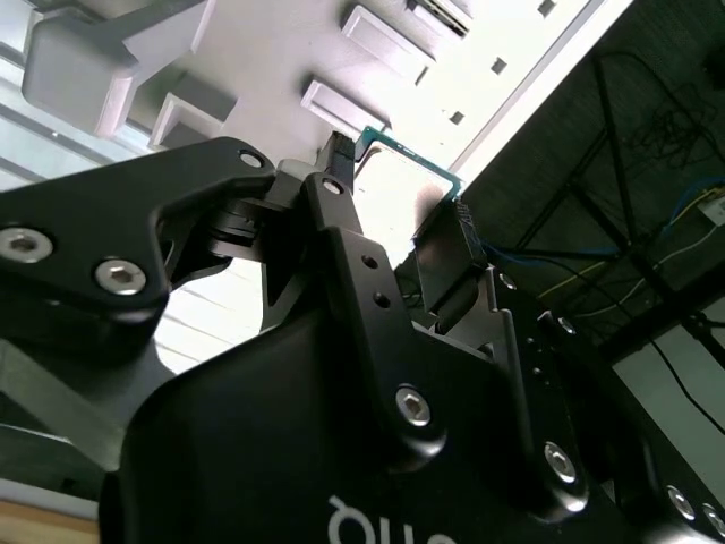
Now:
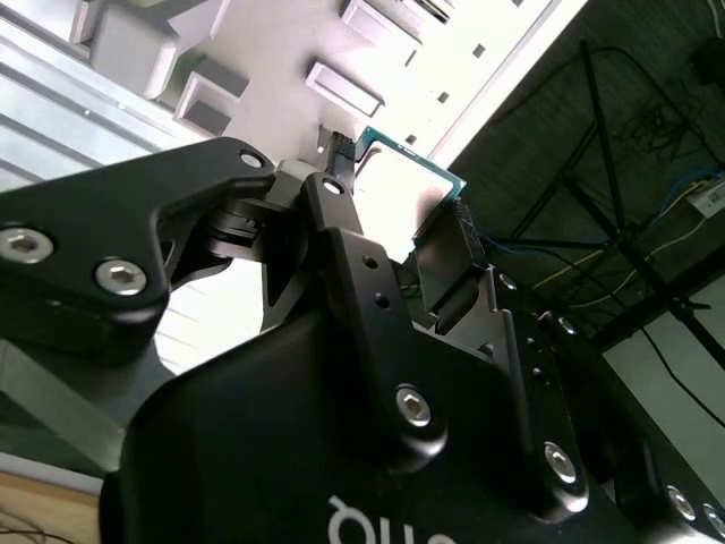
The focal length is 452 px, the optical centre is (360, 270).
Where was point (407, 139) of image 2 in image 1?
hidden
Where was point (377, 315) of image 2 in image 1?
on the gripper
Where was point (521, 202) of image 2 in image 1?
[527, 210]
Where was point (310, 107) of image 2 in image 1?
[307, 129]
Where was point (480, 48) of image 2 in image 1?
[500, 63]
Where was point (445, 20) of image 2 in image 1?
[463, 34]
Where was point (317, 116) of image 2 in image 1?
[315, 139]
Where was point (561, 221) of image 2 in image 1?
[568, 230]
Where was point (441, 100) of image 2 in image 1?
[454, 120]
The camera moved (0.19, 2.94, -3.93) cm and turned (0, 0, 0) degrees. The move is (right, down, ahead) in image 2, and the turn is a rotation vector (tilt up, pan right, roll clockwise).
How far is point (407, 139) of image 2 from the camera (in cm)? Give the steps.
In image 1: hidden, so can't triangulate
Estimated depth ≈ 36.4 cm
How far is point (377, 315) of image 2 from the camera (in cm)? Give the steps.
In image 1: it moves with the camera, so can't triangulate
Estimated depth ≈ 8.0 cm
